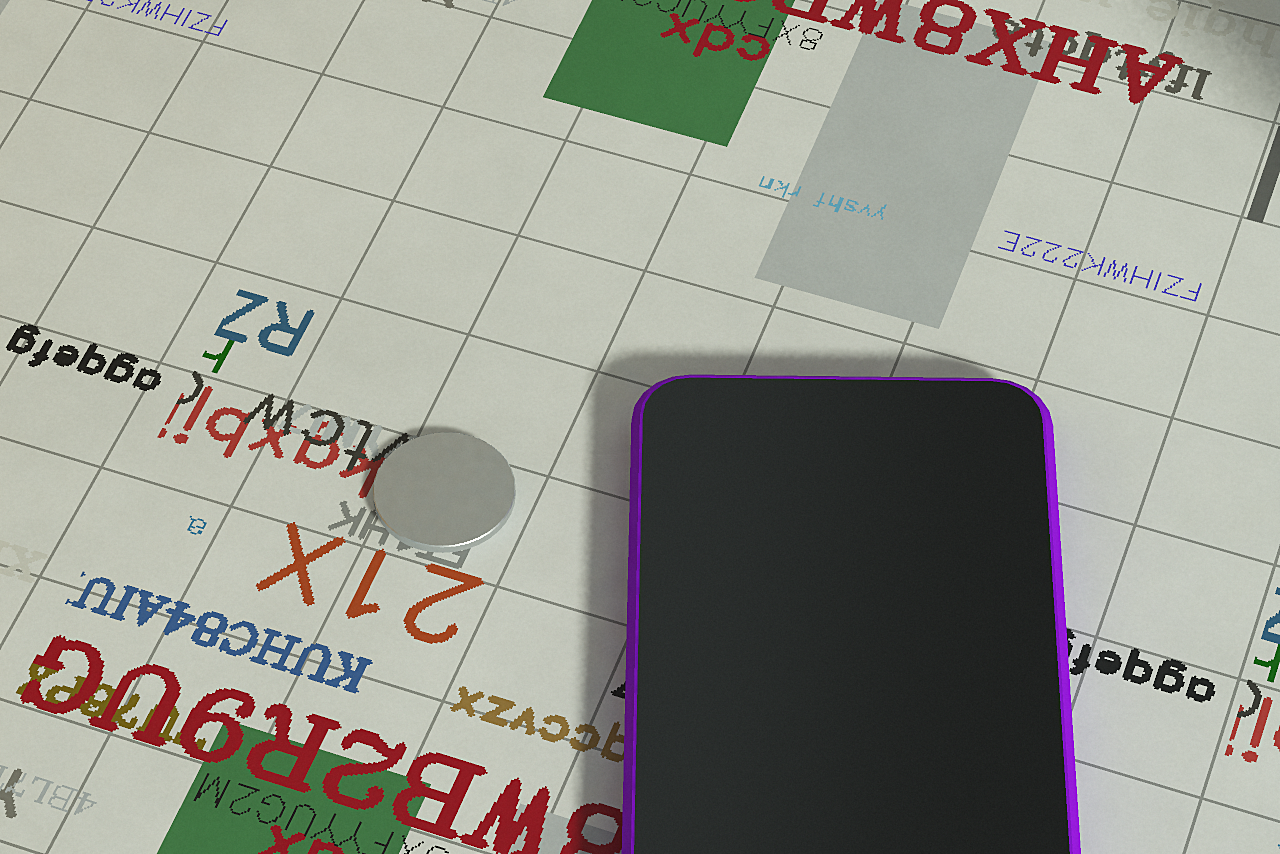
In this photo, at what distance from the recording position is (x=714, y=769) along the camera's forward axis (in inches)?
23.20

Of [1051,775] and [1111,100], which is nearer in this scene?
[1051,775]

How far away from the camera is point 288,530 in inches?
24.73

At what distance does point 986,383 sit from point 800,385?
0.03 meters

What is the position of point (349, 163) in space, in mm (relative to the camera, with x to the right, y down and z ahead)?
(-54, -49, 679)

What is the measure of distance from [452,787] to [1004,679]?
0.302 feet

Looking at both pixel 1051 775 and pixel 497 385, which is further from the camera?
pixel 497 385

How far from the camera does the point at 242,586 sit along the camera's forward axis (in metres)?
0.62

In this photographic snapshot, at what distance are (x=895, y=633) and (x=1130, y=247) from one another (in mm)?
102

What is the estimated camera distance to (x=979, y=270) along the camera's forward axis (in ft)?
2.17

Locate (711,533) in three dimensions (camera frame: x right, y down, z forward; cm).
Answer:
(1.2, 1.8, 61.7)

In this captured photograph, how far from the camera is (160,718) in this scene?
60.5 centimetres

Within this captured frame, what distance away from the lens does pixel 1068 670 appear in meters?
0.60

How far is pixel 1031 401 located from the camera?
0.63 metres

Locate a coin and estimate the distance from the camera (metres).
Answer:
(444, 492), 0.630 metres

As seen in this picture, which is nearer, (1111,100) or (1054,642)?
(1054,642)

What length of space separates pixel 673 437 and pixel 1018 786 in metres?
0.09

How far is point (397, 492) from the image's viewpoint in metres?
0.63
